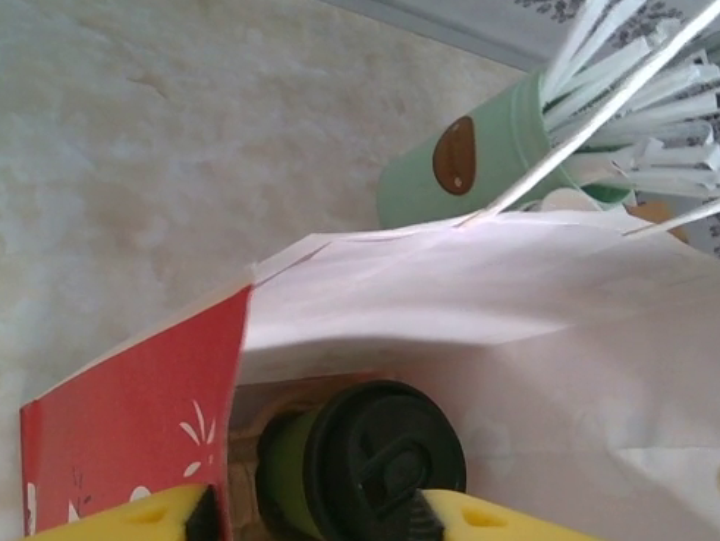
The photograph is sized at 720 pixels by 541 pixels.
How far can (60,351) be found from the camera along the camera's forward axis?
0.305m

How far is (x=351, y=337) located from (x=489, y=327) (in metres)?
0.063

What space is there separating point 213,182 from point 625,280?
0.891ft

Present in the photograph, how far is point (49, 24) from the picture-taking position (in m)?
0.351

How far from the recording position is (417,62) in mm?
553

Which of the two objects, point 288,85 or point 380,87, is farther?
point 380,87

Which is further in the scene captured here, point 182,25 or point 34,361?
point 182,25

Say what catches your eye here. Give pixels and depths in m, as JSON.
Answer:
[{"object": "red side wall", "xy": [138, 418], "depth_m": 0.127}, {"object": "green straw holder", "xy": [497, 147], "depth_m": 0.382}, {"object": "coffee", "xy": [373, 468], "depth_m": 0.257}]

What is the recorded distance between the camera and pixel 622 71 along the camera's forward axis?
0.402 m

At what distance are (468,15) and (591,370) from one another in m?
0.473

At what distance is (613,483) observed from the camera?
24.8 cm

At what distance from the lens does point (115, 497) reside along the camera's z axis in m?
0.137

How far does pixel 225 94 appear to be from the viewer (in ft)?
1.363

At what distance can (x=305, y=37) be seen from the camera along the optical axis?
0.477 metres

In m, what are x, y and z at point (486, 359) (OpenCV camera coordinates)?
(0.065, 0.047, 0.303)

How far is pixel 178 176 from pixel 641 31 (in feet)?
1.924

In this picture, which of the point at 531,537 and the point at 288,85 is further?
the point at 288,85

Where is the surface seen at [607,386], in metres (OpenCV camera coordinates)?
(0.106, 0.050, 0.254)
